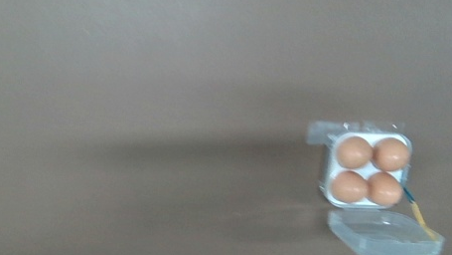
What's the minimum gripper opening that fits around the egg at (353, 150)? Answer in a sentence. It's about 0.042 metres across.
